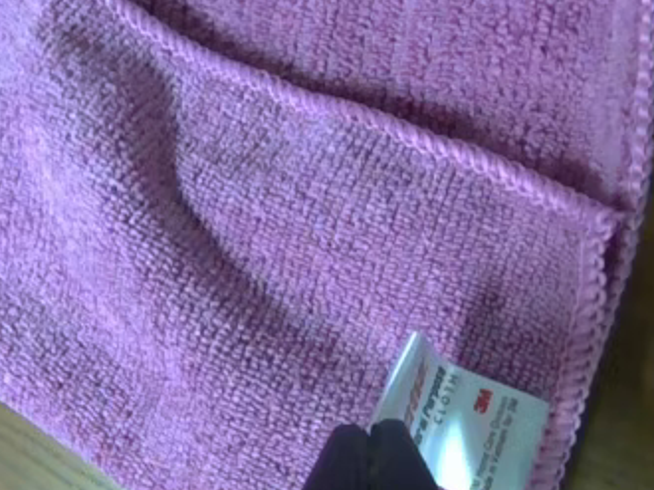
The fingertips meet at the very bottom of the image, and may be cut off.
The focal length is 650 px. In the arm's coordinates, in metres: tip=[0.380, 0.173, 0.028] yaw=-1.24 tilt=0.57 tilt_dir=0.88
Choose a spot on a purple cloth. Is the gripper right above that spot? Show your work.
Purple cloth: pixel (183, 135)
Going straight down, the gripper lands at: (422, 414)
Offset right in the picture: about -0.046 m
Offset up in the picture: about 0.057 m
Picture right, in the arm's axes = (cos(yaw), sin(yaw)) = (cos(-1.24), sin(-1.24)) = (0.325, -0.946)
Picture up, in the arm's axes = (-sin(yaw), cos(yaw)) = (0.946, 0.325)
Move = offset right * picture right + offset up * picture up = -0.046 * (0.325, -0.946) + 0.057 * (0.946, 0.325) = (0.039, 0.062) m
Target = tip + move = (0.380, 0.173) + (0.039, 0.062) = (0.419, 0.235) m
Length of the move = sqrt(0.039^2 + 0.062^2) = 0.073 m
Lined up (within 0.02 m)? 0.073 >= 0.02, so no
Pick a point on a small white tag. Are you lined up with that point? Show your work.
Small white tag: pixel (474, 419)
Going straight down, the gripper lands at: (422, 414)
Offset right in the picture: about 0.014 m
Offset up in the picture: about 0.004 m
Picture right, in the arm's axes = (cos(yaw), sin(yaw)) = (cos(-1.24), sin(-1.24)) = (0.325, -0.946)
Picture up, in the arm's axes = (-sin(yaw), cos(yaw)) = (0.946, 0.325)
Move = offset right * picture right + offset up * picture up = 0.014 * (0.325, -0.946) + 0.004 * (0.946, 0.325) = (0.008, -0.012) m
Target = tip + move = (0.380, 0.173) + (0.008, -0.012) = (0.388, 0.161) m
Length of the move = sqrt(0.008^2 + (-0.012)^2) = 0.014 m
Lined up (within 0.02 m)? 0.014 < 0.02, so yes
